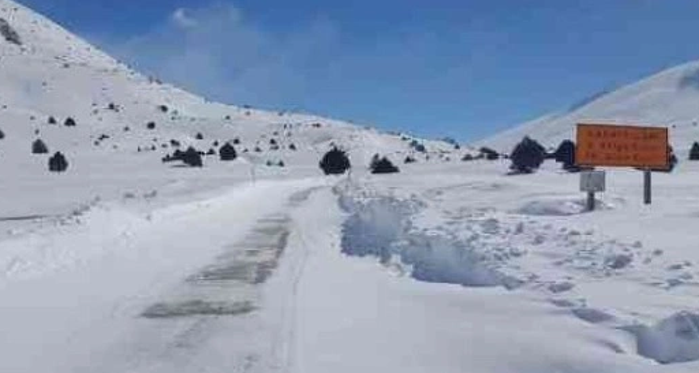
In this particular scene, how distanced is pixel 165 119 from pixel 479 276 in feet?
215

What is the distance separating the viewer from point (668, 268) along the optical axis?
386 inches

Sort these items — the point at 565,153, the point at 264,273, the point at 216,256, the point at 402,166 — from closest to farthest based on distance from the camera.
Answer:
the point at 264,273
the point at 216,256
the point at 565,153
the point at 402,166

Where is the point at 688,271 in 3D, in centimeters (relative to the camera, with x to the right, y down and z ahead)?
(347, 87, 944)

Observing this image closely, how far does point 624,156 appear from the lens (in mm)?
22718

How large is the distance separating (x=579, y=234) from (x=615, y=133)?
995cm

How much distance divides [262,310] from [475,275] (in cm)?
278

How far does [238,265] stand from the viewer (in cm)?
1289

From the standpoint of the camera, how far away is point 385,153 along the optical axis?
72.7 metres

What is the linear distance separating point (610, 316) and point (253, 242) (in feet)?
32.0

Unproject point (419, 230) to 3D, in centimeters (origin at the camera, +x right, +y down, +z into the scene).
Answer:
(112, 70, 1471)

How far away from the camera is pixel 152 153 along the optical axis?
191 feet

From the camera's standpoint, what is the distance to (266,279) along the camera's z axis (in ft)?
37.7

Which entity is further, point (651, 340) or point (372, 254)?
point (372, 254)

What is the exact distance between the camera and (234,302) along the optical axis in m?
9.71

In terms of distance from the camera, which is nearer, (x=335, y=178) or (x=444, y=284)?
(x=444, y=284)

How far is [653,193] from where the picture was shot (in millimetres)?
26498

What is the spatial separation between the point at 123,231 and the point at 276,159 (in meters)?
47.4

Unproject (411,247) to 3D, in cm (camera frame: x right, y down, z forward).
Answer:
(89, 88, 1326)

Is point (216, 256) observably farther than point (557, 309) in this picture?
Yes

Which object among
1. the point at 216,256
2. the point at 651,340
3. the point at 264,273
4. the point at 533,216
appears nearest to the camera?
the point at 651,340

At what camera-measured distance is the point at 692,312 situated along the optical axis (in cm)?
701

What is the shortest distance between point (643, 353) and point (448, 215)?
1206 cm
